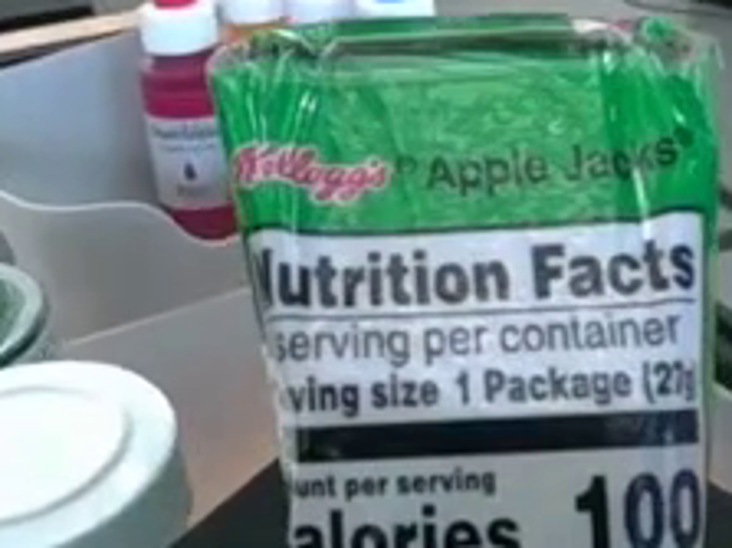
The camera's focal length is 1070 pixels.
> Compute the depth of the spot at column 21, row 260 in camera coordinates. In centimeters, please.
30.1 cm
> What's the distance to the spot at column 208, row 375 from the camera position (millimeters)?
310 mm
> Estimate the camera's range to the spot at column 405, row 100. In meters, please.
0.075 m
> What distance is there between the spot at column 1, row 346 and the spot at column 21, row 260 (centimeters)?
13.7 cm
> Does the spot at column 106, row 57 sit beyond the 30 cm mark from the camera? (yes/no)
Yes
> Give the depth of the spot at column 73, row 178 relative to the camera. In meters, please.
0.416 m
